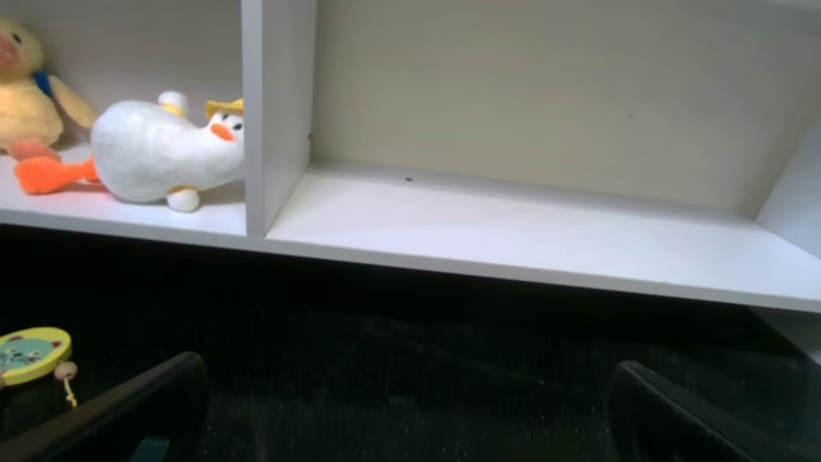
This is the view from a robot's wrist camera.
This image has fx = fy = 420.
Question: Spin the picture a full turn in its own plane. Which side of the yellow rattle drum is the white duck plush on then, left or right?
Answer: right

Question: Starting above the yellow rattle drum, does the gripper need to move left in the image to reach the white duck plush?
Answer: no

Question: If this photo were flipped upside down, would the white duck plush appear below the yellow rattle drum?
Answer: yes

